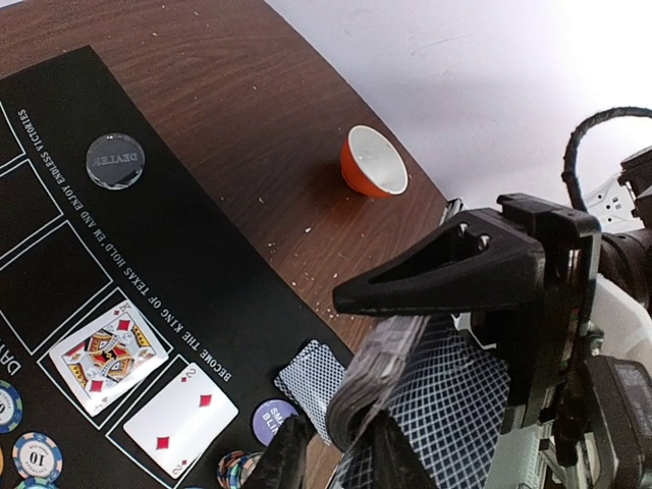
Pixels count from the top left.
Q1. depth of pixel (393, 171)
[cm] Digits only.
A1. 51.7

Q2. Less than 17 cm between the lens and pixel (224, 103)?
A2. No.

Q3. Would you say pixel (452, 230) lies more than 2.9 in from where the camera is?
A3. Yes.

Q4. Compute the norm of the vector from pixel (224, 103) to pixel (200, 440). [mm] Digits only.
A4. 391

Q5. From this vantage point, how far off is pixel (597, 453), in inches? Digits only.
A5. 2.4

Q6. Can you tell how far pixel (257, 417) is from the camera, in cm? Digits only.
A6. 27.9

